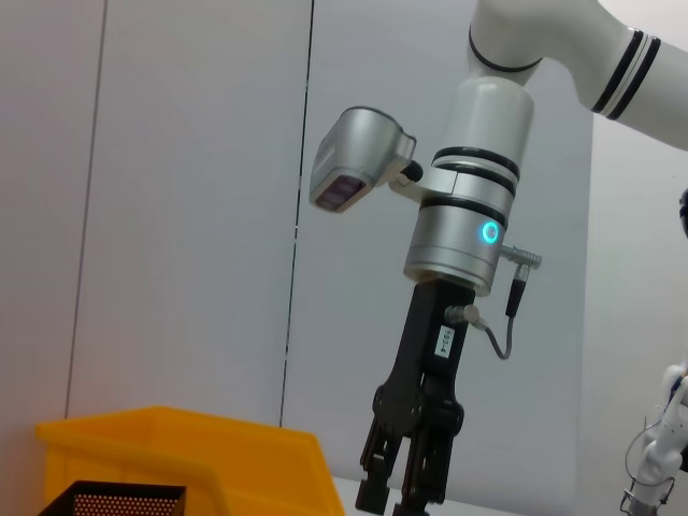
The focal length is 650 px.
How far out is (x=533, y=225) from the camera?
0.846 meters

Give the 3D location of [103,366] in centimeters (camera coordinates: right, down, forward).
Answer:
(-22.1, 10.0, 62.5)

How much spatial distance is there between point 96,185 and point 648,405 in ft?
7.392

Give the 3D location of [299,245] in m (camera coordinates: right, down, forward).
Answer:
(-0.055, -0.023, 0.955)

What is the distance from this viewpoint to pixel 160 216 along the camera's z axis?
0.689m

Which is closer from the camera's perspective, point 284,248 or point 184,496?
point 184,496

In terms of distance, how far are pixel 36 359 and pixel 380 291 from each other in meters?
0.475

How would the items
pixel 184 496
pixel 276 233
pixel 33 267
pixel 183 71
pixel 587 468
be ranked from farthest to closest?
1. pixel 587 468
2. pixel 276 233
3. pixel 183 71
4. pixel 33 267
5. pixel 184 496

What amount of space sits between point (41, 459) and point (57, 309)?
0.420ft

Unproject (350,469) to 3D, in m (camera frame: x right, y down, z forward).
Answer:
(0.019, 0.286, 0.904)

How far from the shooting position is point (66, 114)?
0.568m

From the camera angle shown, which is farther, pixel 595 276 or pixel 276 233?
pixel 595 276

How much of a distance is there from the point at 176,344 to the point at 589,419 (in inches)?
80.68

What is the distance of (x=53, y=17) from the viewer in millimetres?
552

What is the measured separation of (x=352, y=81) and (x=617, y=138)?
71.66 inches

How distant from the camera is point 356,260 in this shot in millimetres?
924

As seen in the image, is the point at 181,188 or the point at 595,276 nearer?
the point at 181,188

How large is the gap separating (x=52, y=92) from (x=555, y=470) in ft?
2.287

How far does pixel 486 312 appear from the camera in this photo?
2.817 ft

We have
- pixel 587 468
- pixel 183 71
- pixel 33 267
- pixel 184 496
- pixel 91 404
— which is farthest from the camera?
pixel 587 468

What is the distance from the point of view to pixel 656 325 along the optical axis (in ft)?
7.704

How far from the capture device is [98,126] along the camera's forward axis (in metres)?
0.604

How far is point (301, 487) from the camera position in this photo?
560 millimetres
